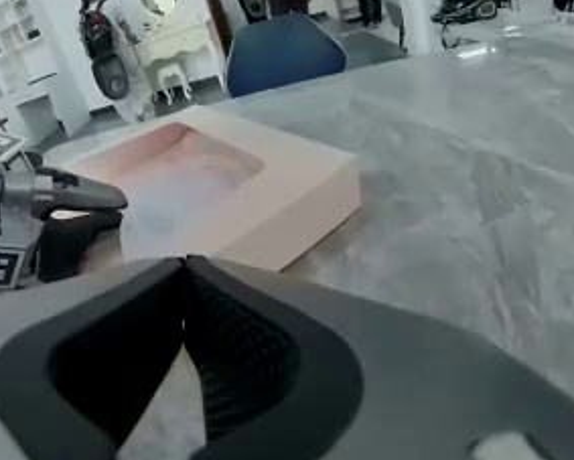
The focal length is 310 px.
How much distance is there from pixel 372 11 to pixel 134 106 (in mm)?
3957

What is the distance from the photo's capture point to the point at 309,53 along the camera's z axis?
98.6 centimetres

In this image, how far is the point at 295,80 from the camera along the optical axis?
1.013 meters

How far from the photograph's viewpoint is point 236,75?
3.202 feet

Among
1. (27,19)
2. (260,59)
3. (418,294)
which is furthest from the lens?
(27,19)

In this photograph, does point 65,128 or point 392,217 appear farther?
point 65,128

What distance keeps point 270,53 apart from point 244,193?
0.930 m

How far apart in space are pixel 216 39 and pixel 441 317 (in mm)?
3217

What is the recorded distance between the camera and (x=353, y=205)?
0.966ft

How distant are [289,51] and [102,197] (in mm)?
948

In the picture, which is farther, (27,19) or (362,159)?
(27,19)

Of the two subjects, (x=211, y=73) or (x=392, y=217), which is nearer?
(x=392, y=217)

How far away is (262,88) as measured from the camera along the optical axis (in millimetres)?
1008

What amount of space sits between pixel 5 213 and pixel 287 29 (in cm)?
109.6

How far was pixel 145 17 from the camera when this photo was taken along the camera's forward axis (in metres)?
2.490

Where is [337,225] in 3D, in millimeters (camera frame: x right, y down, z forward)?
(46, -3, 297)

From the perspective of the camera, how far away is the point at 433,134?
0.369 meters

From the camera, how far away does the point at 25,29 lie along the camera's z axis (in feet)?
7.170

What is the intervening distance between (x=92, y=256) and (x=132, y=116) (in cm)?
271.6

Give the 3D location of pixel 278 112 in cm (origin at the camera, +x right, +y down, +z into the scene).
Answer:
(-0.7, -19.6, 50.5)

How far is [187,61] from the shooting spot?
2.729 m

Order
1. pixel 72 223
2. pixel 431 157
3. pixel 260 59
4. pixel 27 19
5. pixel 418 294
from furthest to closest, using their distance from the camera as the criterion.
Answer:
pixel 27 19
pixel 260 59
pixel 431 157
pixel 72 223
pixel 418 294

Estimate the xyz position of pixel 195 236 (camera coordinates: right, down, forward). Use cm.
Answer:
(-6.6, 0.7, 22.9)
